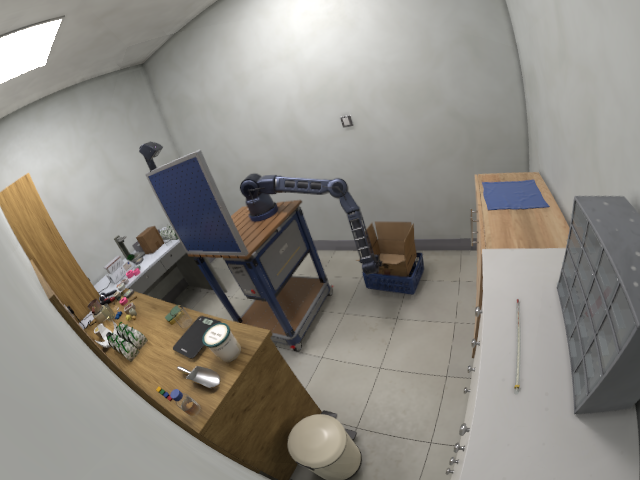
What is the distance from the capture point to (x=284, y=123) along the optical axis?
222.9 centimetres

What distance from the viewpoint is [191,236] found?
61.88 inches

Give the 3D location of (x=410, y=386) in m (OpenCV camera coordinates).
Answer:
(0.502, 0.812, 1.386)

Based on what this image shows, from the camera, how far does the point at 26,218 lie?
123.0 cm

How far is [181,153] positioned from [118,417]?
3.41 metres

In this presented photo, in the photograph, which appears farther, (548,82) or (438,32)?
(438,32)

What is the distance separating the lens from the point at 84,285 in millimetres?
1641

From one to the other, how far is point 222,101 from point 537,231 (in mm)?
2595

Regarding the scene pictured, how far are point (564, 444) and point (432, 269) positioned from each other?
1.88 meters

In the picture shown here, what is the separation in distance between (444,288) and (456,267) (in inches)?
9.95

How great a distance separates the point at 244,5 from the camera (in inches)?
66.46

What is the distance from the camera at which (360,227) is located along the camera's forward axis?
1644mm

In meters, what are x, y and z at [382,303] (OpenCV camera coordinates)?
(0.455, 0.463, 2.012)

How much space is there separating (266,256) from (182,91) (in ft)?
6.99

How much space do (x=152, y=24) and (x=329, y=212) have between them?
2.35 m

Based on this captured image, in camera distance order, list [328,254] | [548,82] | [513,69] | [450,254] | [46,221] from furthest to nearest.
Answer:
1. [328,254]
2. [450,254]
3. [46,221]
4. [513,69]
5. [548,82]

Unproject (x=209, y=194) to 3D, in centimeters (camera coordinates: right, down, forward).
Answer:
(-52.8, -21.7, 128.3)

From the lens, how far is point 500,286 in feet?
2.40

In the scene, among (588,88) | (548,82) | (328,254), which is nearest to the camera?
(588,88)

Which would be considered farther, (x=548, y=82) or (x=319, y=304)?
(x=319, y=304)

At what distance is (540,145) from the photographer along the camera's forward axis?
4.014 ft

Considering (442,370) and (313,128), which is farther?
(313,128)

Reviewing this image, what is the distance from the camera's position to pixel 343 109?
1.96 metres
